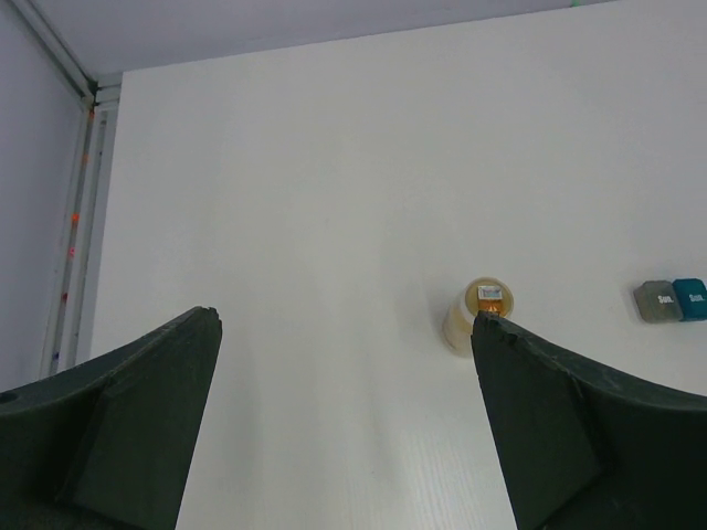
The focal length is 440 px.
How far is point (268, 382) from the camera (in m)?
0.411
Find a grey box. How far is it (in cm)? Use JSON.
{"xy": [656, 298], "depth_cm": 40.3}
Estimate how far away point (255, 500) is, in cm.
36.9
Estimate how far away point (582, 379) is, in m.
0.086
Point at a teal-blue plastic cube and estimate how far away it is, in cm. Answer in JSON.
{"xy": [690, 292], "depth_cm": 40.3}
